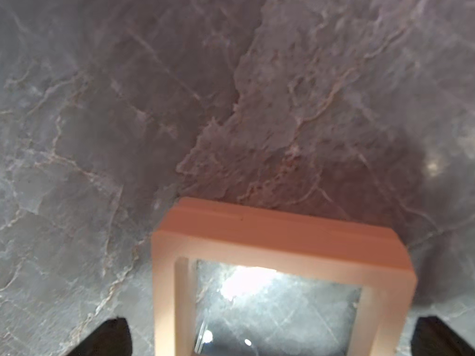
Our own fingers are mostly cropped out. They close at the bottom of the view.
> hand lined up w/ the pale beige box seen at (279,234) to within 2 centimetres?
Nope
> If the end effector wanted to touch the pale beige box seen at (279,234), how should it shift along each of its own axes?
0.3 centimetres to the right, 3.2 centimetres up and 0.7 centimetres forward
